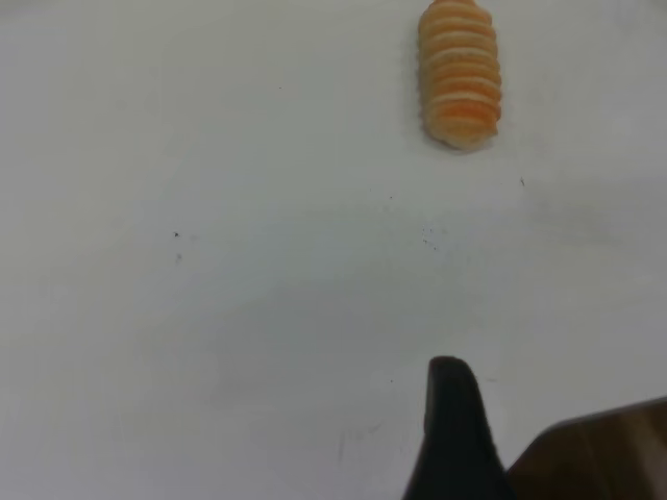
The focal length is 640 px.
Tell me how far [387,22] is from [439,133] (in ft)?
0.48

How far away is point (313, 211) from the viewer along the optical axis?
1.631ft

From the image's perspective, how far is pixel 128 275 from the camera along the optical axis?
0.48m

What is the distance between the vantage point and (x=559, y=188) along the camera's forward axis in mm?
494

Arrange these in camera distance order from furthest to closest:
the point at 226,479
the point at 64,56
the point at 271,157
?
1. the point at 64,56
2. the point at 271,157
3. the point at 226,479

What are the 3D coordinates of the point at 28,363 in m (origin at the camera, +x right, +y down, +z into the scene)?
(-0.220, 0.074, 0.454)

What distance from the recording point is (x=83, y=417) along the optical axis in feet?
1.42

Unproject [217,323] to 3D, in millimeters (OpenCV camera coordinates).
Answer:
(-89, 47, 459)

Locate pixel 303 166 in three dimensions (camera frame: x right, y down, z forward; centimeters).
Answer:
(-3.0, -7.5, 51.7)

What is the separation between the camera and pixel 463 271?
466 millimetres

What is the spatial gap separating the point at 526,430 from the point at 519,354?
51 millimetres

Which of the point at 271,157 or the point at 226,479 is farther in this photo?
the point at 271,157

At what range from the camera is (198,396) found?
0.43m

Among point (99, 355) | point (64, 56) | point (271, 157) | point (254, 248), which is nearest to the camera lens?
point (99, 355)

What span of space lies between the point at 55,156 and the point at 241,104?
15.9 cm

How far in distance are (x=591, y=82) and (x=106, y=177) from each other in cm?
40.8

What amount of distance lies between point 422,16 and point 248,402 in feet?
1.17

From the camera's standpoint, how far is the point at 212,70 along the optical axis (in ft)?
1.87

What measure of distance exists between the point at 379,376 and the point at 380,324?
0.04 meters

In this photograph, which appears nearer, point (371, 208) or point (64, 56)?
point (371, 208)

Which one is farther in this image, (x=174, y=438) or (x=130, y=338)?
(x=130, y=338)

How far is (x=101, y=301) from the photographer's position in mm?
472

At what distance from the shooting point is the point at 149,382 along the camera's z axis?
44.2 centimetres
